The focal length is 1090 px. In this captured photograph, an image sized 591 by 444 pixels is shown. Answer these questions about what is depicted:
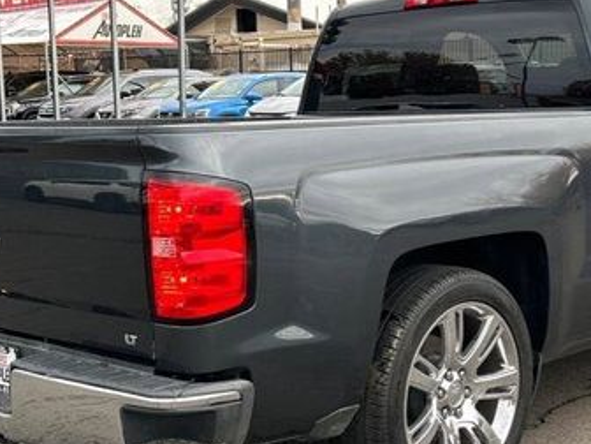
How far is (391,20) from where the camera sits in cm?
523

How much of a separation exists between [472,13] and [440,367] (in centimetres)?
188

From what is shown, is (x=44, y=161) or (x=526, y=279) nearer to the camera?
(x=44, y=161)

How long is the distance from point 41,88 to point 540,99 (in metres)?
24.4

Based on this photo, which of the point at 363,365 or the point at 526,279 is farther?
the point at 526,279

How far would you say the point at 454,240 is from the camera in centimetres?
371

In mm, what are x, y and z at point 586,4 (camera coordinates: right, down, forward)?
(1218, -909, 4558)

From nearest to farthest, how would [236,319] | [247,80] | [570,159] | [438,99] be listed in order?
[236,319] < [570,159] < [438,99] < [247,80]

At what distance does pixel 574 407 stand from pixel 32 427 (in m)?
2.68

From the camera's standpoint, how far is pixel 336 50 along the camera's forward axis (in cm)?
549

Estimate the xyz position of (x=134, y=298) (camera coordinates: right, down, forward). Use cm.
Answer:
(-46, 22, 314)

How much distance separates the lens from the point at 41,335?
347 centimetres

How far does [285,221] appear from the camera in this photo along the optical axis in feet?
10.3

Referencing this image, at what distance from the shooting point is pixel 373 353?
3.46 m

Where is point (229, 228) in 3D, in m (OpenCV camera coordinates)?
(-0.18, 0.02, 3.04)

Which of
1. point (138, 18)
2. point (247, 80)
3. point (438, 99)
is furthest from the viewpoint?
point (138, 18)

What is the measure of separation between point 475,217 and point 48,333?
1460mm

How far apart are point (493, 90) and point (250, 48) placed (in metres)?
37.7

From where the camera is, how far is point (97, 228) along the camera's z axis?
3199mm

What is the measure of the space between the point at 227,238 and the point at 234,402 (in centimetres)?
46

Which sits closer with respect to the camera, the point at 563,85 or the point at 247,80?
the point at 563,85

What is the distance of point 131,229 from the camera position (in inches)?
122

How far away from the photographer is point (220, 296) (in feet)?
9.99
